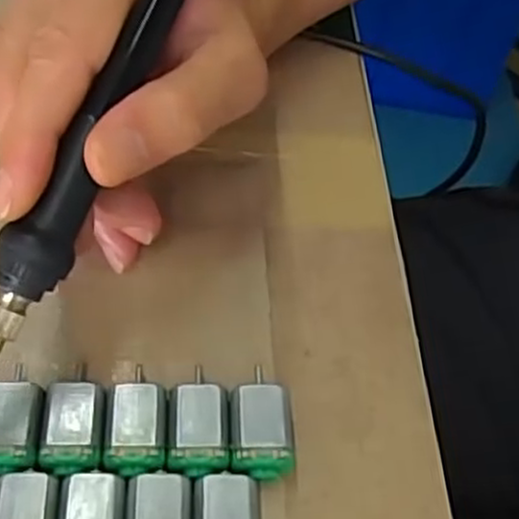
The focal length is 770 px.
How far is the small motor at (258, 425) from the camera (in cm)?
24.1
